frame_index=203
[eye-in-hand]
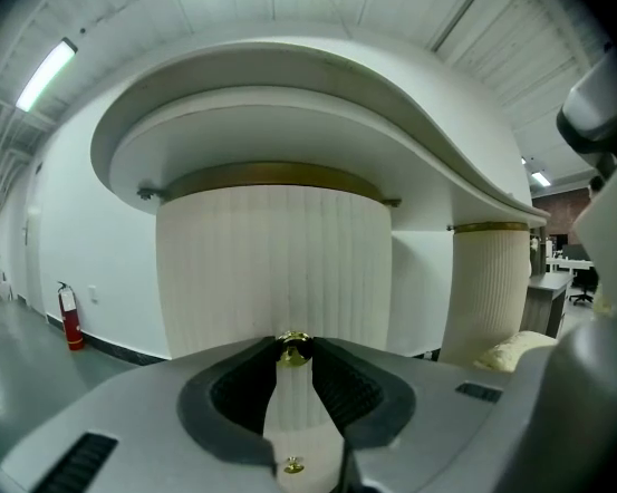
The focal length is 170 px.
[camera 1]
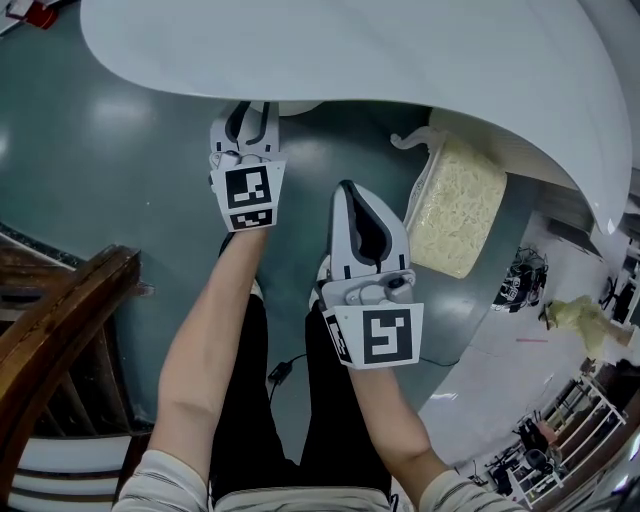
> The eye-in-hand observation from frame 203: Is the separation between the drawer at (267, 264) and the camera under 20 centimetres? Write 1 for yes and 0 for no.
1
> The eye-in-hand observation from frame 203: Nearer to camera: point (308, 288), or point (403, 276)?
That would be point (308, 288).
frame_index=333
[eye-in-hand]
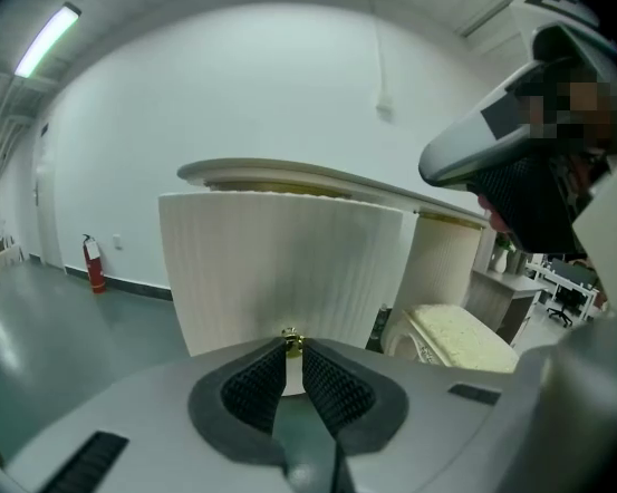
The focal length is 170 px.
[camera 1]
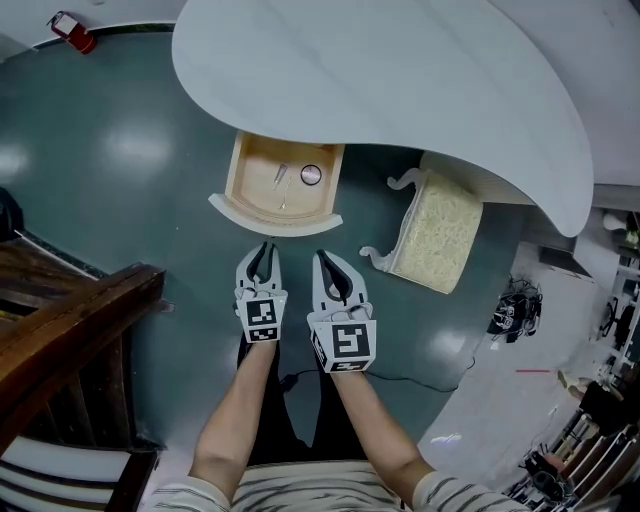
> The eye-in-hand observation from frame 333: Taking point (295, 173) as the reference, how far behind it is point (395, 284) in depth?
About 73.7 centimetres further away.
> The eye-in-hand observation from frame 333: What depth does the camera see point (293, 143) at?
Approximately 78.5 centimetres.
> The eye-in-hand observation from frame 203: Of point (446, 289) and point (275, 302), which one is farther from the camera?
Farther: point (446, 289)
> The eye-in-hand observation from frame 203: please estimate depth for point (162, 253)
It's about 12.0 centimetres away.
